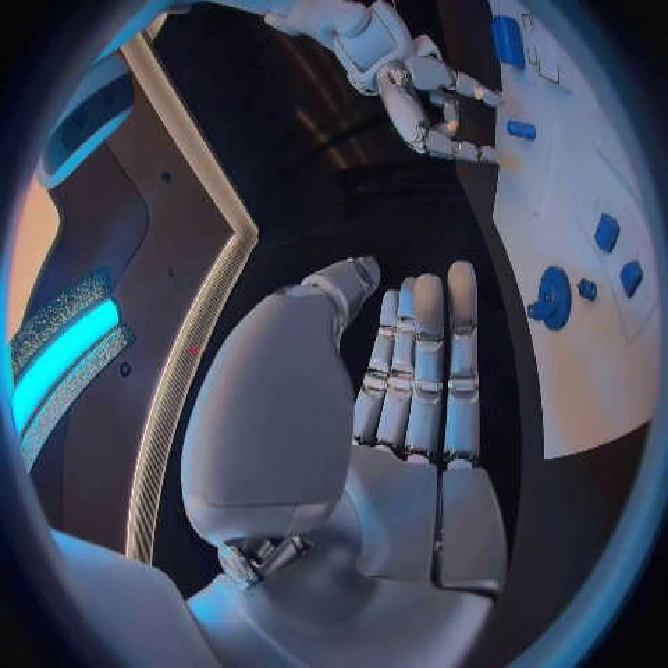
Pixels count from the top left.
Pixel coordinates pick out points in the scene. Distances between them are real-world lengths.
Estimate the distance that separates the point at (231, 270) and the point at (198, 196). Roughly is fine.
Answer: Taking depth into account, the point at (231, 270) and the point at (198, 196) are 0.54 metres apart.
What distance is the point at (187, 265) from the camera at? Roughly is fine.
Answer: The point at (187, 265) has a depth from the camera of 1.04 metres.
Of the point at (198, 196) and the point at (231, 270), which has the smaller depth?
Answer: Depth-wise, of the point at (198, 196) and the point at (231, 270), the nearer is the point at (198, 196).
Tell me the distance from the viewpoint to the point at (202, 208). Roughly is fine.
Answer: The point at (202, 208) appears at a camera distance of 1.05 metres.
